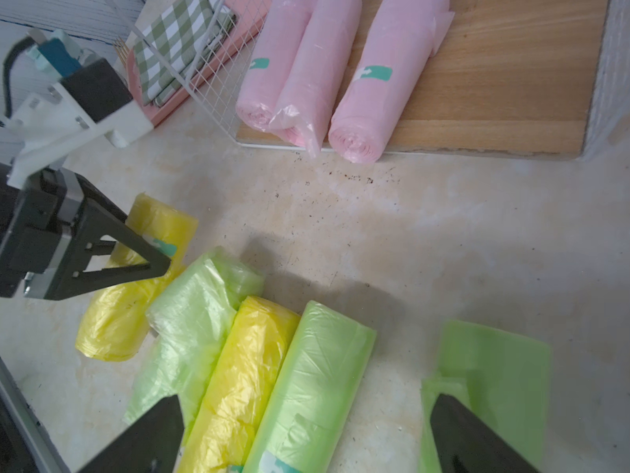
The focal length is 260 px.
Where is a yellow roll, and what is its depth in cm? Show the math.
Location: (241, 383)
Opposite edges: (210, 381), (267, 403)
Size in the image = √((267 − 210)² + (403 − 381)²) = 61 px
Actual size ≈ 4.3 cm
Distance = focal length × actual size / size in the image = 260 × 4.3 / 61 = 18.3 cm
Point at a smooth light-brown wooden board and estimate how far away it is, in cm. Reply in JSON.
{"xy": [501, 94], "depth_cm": 18.9}
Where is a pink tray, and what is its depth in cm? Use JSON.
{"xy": [249, 22], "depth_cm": 35.7}
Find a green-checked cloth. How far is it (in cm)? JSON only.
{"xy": [176, 32], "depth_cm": 41.4}
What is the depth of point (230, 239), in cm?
27.6
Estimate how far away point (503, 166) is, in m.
0.18
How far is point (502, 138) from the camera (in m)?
0.18
